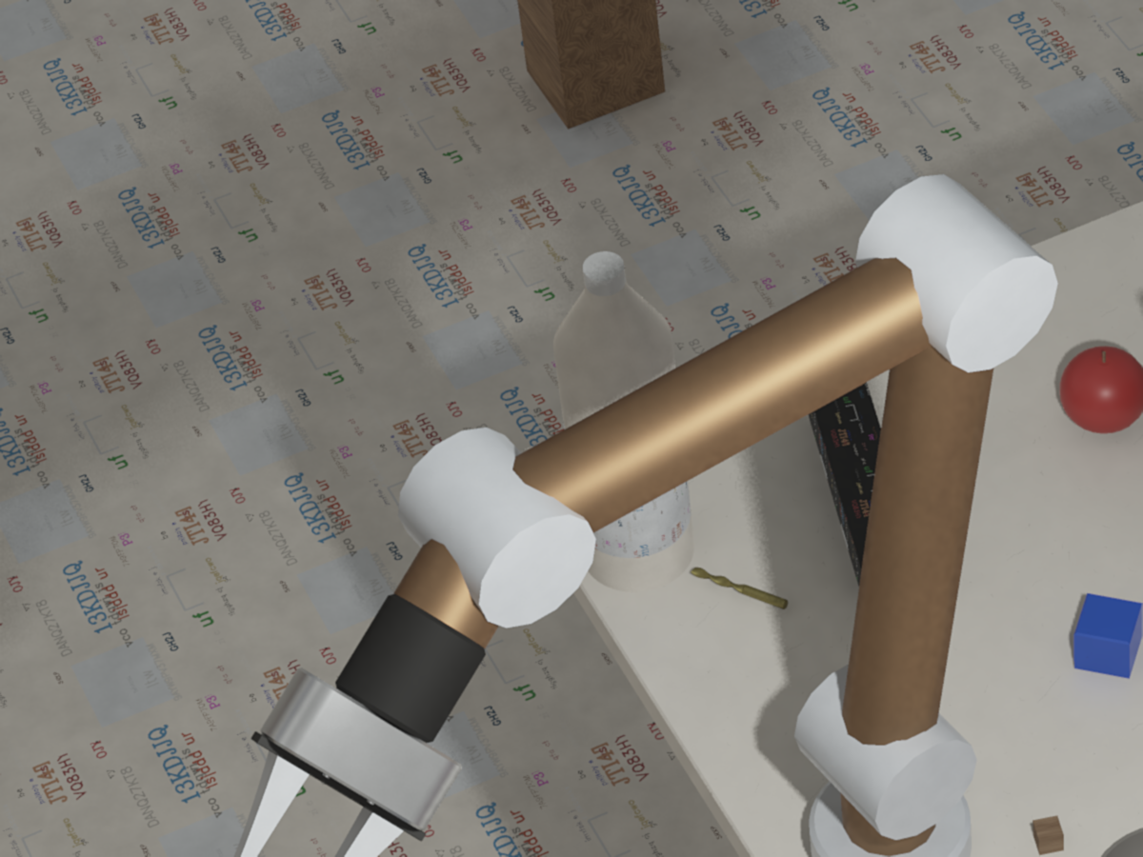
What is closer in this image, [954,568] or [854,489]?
[954,568]

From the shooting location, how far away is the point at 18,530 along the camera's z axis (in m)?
4.400

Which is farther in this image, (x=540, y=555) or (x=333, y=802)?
(x=333, y=802)

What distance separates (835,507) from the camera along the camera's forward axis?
3.345 metres

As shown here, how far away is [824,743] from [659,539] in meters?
0.309

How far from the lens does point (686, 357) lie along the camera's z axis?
4.480 m

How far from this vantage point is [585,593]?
3.315m

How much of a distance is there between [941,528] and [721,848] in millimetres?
1236

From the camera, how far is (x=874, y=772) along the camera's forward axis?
298.4 centimetres

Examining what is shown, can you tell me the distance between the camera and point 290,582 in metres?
4.318

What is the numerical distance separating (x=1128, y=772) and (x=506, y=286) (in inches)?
61.40

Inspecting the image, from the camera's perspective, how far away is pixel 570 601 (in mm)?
4266

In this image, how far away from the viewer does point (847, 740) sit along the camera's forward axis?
3.003 meters

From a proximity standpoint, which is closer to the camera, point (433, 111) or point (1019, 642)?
point (1019, 642)

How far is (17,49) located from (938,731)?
2.209 meters

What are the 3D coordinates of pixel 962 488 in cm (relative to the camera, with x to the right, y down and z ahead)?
(25.8, 4.0, 283.7)

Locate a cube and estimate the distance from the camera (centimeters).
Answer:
[1108, 635], 318.2 centimeters

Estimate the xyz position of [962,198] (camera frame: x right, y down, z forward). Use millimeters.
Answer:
(249, -147, 2742)
